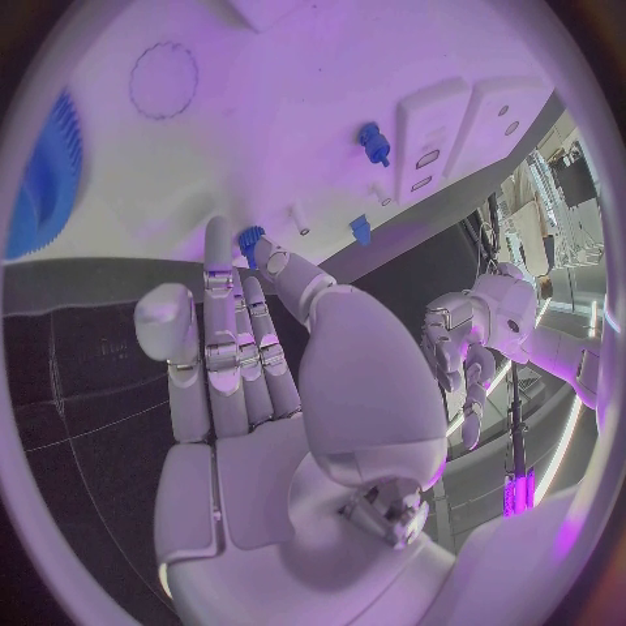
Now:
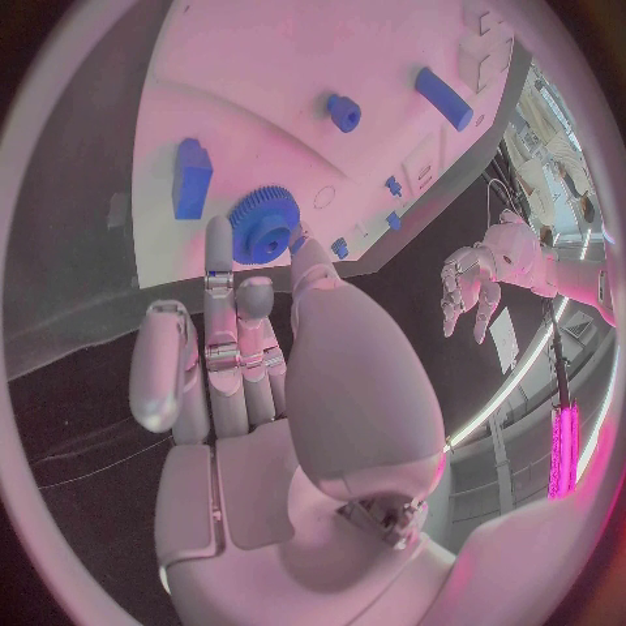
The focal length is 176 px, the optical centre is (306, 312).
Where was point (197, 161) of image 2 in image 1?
moved
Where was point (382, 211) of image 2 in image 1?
[348, 208]
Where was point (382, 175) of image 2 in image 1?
[356, 106]
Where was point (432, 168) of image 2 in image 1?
[438, 161]
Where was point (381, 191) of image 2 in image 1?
[349, 151]
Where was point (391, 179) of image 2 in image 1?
[374, 130]
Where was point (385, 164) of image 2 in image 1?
[365, 76]
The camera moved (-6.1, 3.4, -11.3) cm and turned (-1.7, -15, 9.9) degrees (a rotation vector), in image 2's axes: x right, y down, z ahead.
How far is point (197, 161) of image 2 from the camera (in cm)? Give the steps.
In image 1: it moved, so can't triangulate
Estimated depth ≈ 5.3 cm
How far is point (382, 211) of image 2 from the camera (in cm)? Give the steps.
In image 1: (348, 208)
Lens distortion: too large to triangulate
Estimated depth ≈ 25.5 cm
